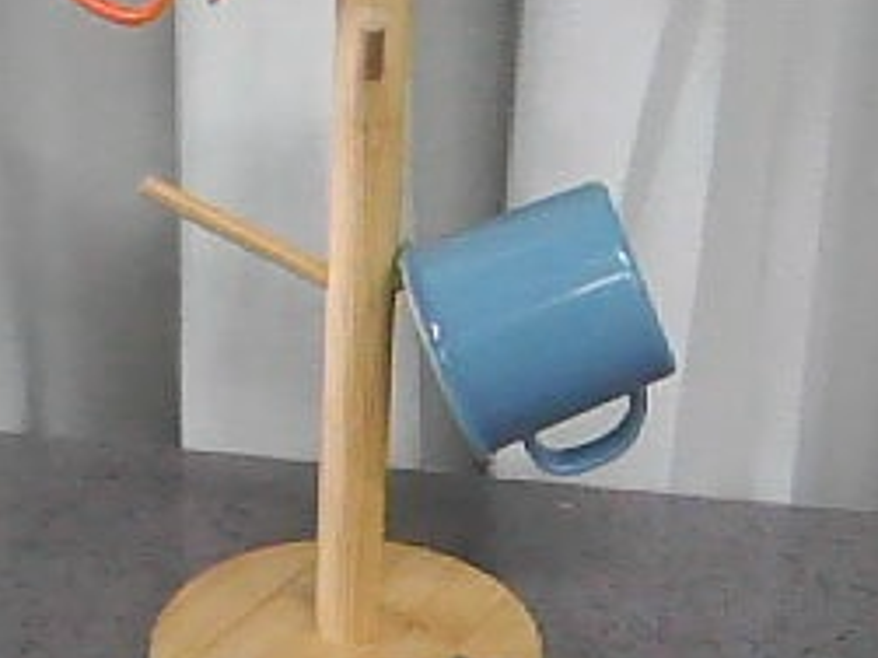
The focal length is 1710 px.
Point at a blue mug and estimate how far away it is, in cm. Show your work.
Position in the image: (529, 306)
Edges: (438, 382), (649, 298)
Span in pixels = √((649 - 438)² + (382 - 298)²) = 227 px
Real span ≈ 6.8 cm
Distance from the camera = focal length × real span / span in pixels = 1710 × 6.8 / 227 = 51.2 cm
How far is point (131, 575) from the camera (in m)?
0.63
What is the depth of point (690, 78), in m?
0.64
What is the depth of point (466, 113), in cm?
68.3
